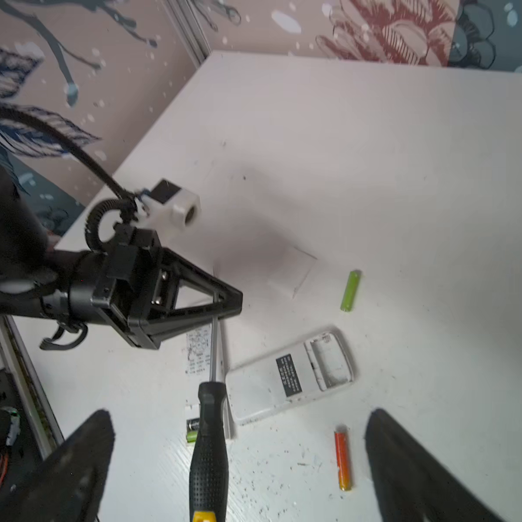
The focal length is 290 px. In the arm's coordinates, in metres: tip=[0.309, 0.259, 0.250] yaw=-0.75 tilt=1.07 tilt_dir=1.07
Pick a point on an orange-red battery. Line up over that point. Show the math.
Orange-red battery: pixel (342, 459)
Going straight down, the gripper lands at: (339, 438)
Error right in the picture ≈ 0.000 m
Error up in the picture ≈ -0.015 m
Picture right, in the arm's axes = (cos(yaw), sin(yaw)) = (cos(-0.75), sin(-0.75)) = (0.732, -0.682)
Picture up, in the arm's axes = (-sin(yaw), cos(yaw)) = (0.682, 0.732)
Move = error right * picture right + error up * picture up = 0.000 * (0.732, -0.682) + (-0.015) * (0.682, 0.732) = (-0.010, -0.011) m
Goal = tip + move = (0.309, 0.259) + (-0.010, -0.011) = (0.299, 0.248) m
Length of the move = sqrt((-0.010)^2 + (-0.011)^2) = 0.015 m
Lined up before the move (within 0.02 m)? 0.015 < 0.02, so yes
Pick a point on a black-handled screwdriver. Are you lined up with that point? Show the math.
Black-handled screwdriver: pixel (209, 451)
Going straight down, the gripper lands at: (339, 438)
Error right in the picture ≈ -0.064 m
Error up in the picture ≈ -0.008 m
Picture right, in the arm's axes = (cos(yaw), sin(yaw)) = (cos(-0.75), sin(-0.75)) = (0.732, -0.682)
Picture up, in the arm's axes = (-sin(yaw), cos(yaw)) = (0.682, 0.732)
Move = error right * picture right + error up * picture up = -0.064 * (0.732, -0.682) + (-0.008) * (0.682, 0.732) = (-0.052, 0.038) m
Goal = tip + move = (0.309, 0.259) + (-0.052, 0.038) = (0.257, 0.297) m
Length of the move = sqrt((-0.052)^2 + 0.038^2) = 0.064 m
Lined up (within 0.02 m)? 0.064 >= 0.02, so no
